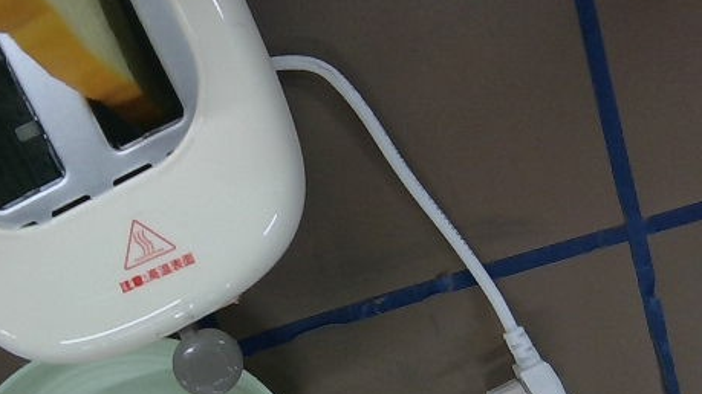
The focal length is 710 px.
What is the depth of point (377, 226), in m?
0.378
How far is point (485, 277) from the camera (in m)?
0.378
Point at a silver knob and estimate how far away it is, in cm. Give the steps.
Location: (208, 361)
Opposite edges: (173, 361), (242, 361)
Size in the image = 242 - 173 = 69 px
Physical size ≈ 2.4 cm
Depth = focal length * physical size / size in the image = 710 * 2.4 / 69 = 24.7 cm
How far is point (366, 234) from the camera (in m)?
0.379
